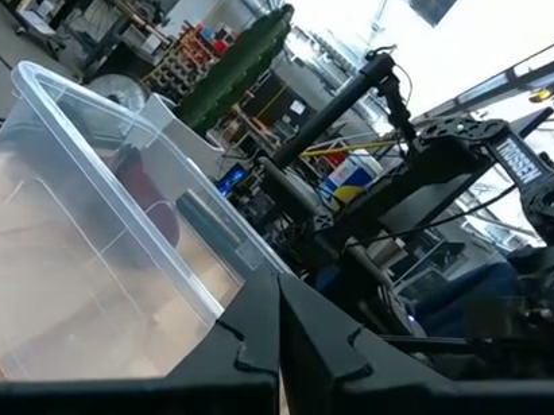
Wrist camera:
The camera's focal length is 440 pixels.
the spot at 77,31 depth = 389 cm
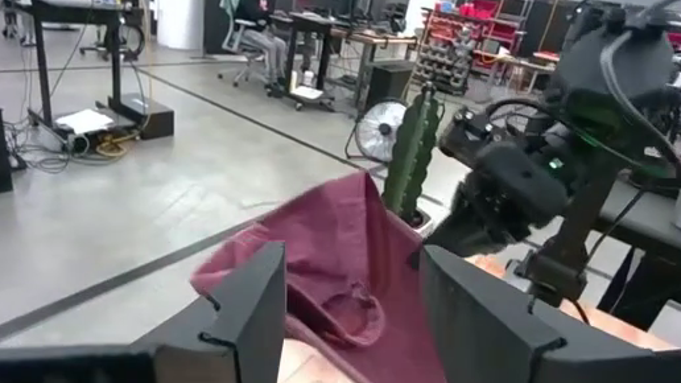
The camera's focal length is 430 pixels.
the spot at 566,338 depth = 6 cm
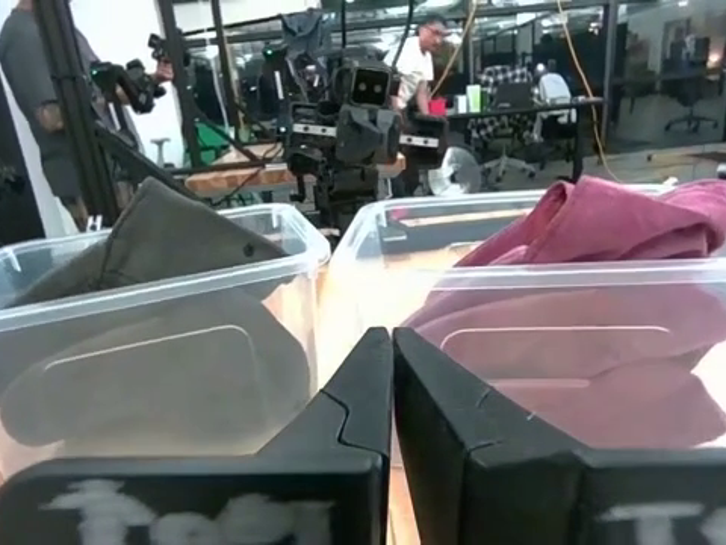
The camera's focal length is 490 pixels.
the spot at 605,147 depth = 478 cm
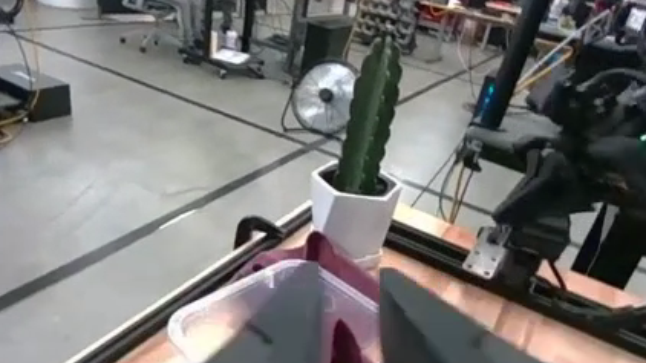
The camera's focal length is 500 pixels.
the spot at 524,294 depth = 77 cm
